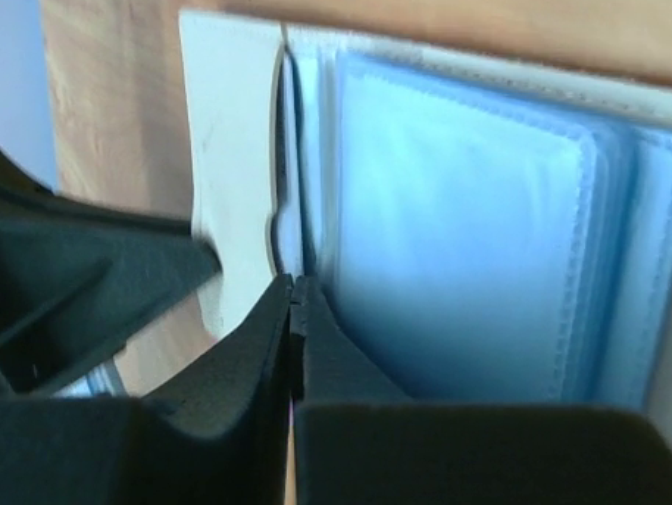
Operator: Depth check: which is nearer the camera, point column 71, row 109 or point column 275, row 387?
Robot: point column 275, row 387
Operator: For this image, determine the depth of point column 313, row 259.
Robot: approx. 14.3 cm
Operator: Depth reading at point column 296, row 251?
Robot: approx. 14.8 cm
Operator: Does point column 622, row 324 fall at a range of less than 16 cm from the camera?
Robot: yes
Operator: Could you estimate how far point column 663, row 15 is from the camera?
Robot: approx. 6.8 cm
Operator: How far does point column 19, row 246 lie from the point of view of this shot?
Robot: approx. 20.2 cm
